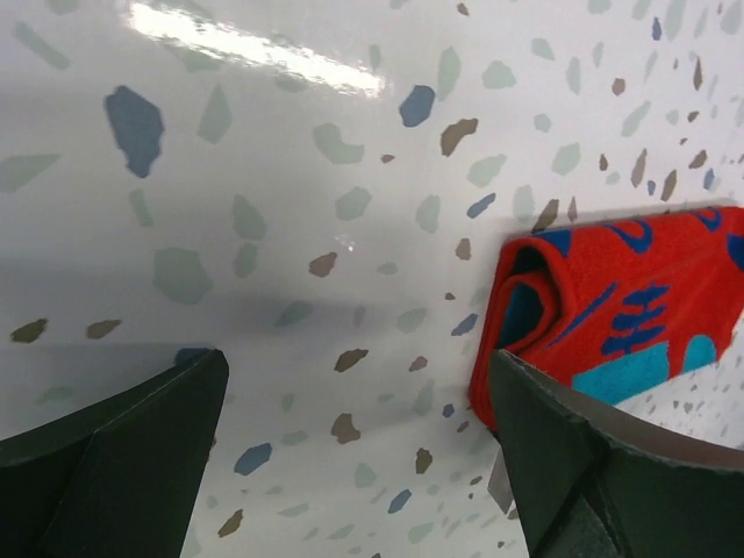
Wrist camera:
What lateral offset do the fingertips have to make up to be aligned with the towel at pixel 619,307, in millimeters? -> 142 mm right
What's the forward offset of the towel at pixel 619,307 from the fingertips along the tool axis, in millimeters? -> ~75 mm
